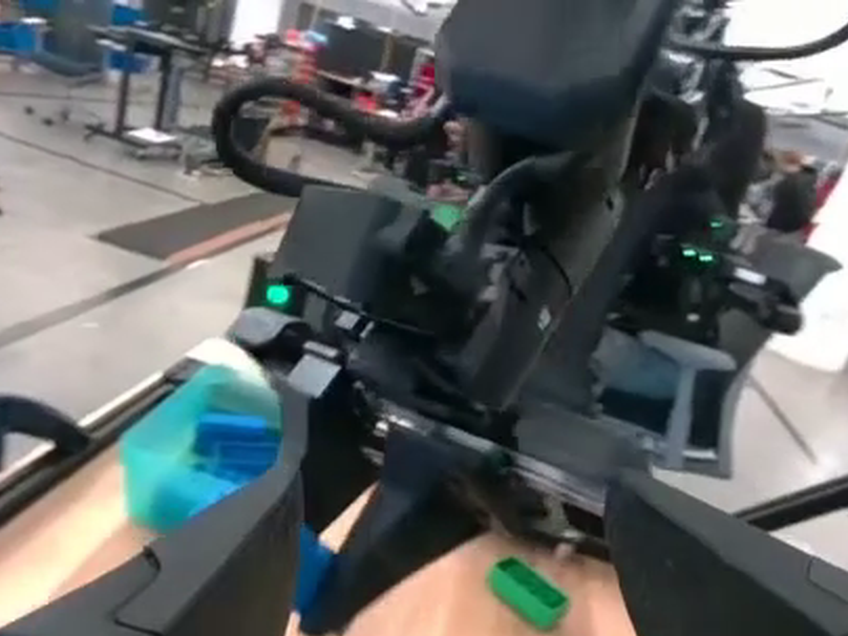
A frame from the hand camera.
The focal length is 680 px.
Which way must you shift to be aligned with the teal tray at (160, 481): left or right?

Left.

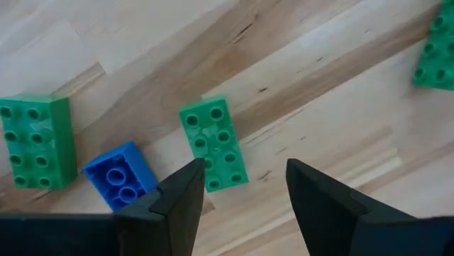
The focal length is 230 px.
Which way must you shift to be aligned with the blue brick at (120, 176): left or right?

Left.

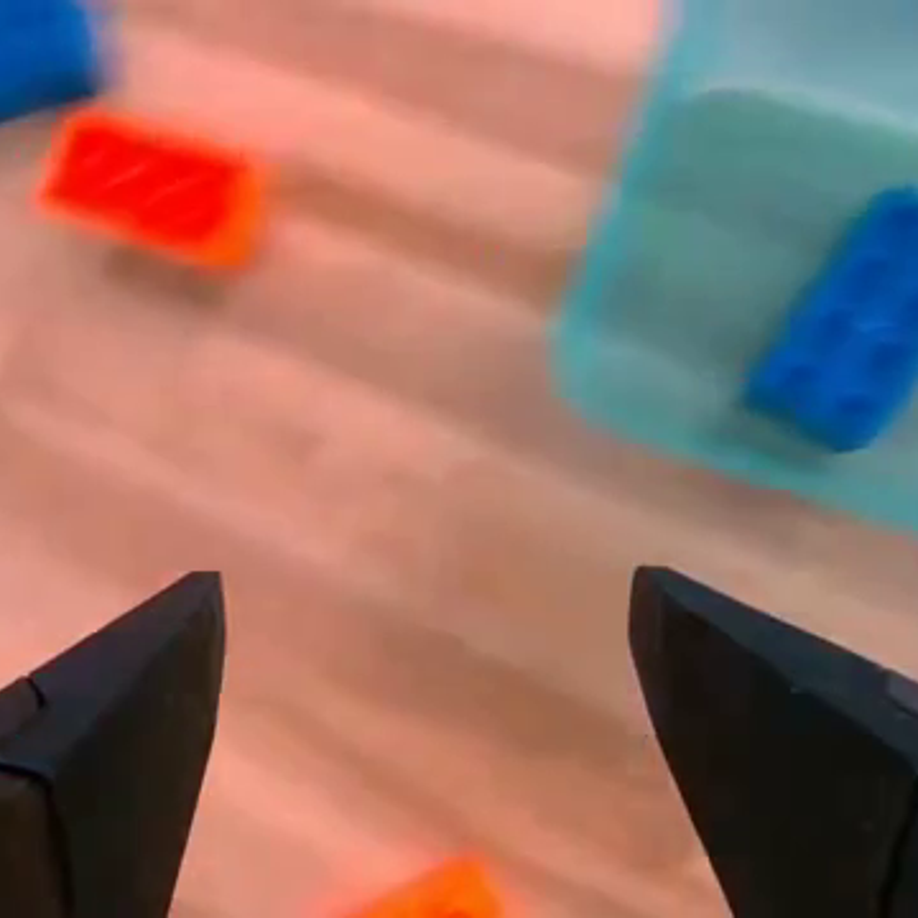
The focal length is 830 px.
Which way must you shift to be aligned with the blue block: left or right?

Right.

